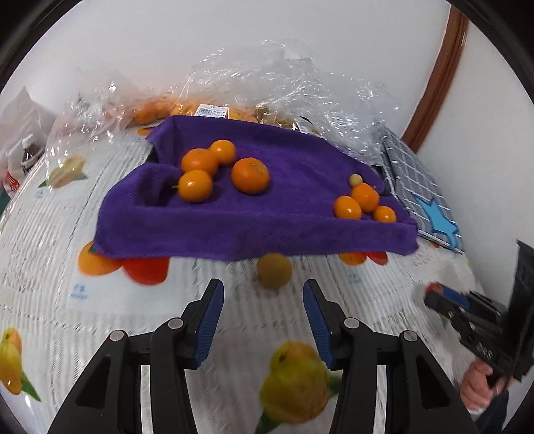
Operator: Exceeds 1 centimetre in width: the dull yellow fruit? Answer yes or no.
Robot: yes
Operator: What distance is there between the purple towel at [233, 231] and the dull yellow fruit at [274, 270], in centimeters?
Robot: 4.2 centimetres
